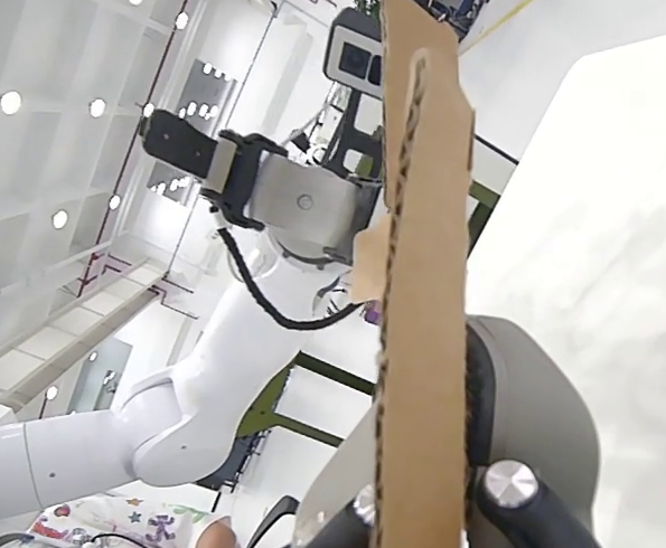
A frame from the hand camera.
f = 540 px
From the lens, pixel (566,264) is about 43.6 centimeters away.
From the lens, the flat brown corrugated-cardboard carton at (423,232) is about 8.4 centimeters away.
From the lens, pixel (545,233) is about 50.6 centimeters away.
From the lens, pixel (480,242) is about 68.5 centimeters away.
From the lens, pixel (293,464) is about 367.7 centimeters away.
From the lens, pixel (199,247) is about 648.3 centimeters away.
